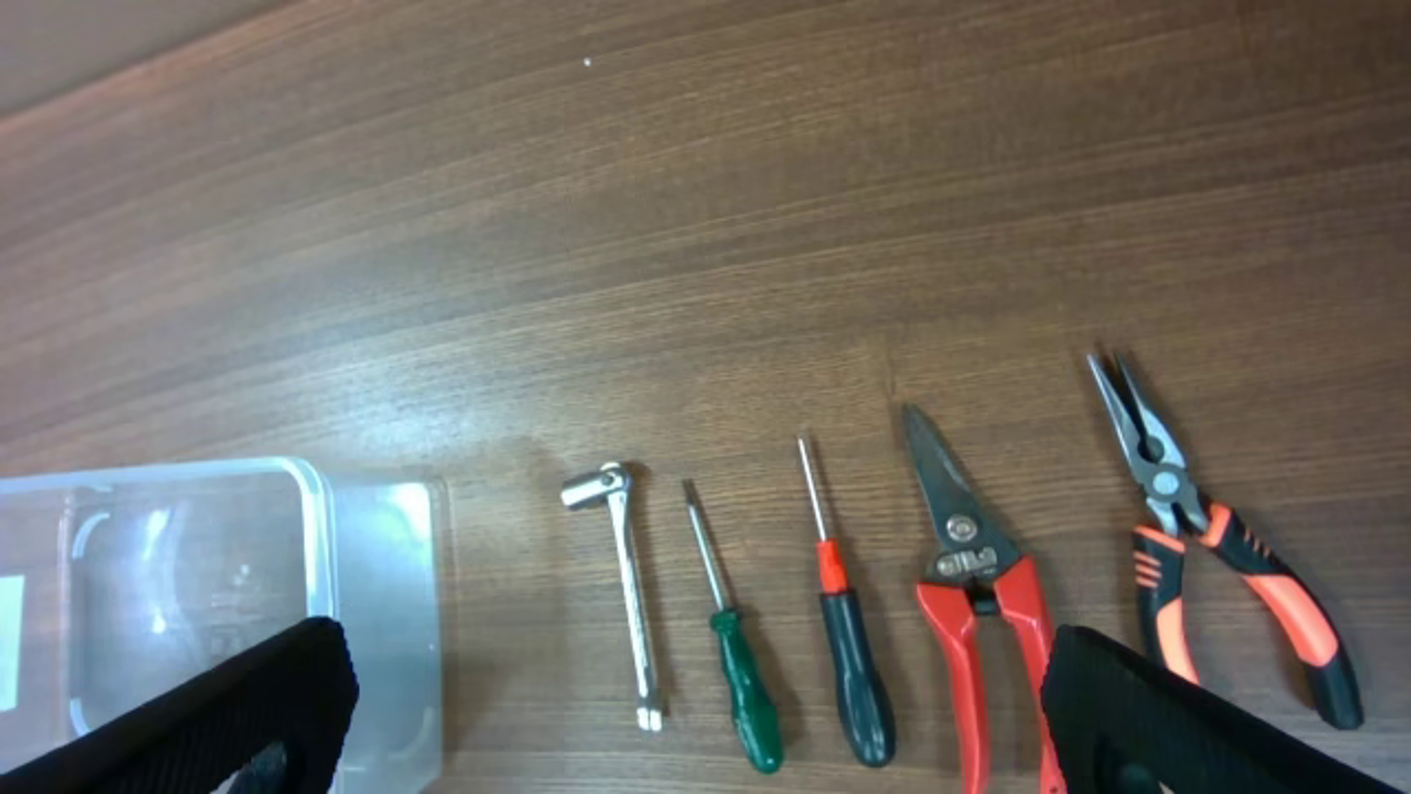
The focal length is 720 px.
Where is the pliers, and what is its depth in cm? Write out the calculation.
Location: (977, 576)
Edge pixels: (926, 613), (1039, 586)
Size in the image = √((1039 - 926)² + (613 - 586)²) = 116 px
Actual size ≈ 4.8 cm
Distance = focal length × actual size / size in the image = 720 × 4.8 / 116 = 29.8 cm
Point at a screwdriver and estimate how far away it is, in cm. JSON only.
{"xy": [865, 706], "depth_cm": 30.8}
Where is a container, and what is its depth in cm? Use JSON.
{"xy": [168, 561], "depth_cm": 44.5}
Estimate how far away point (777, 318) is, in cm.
35.2
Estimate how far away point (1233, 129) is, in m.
0.304
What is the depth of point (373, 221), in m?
0.424
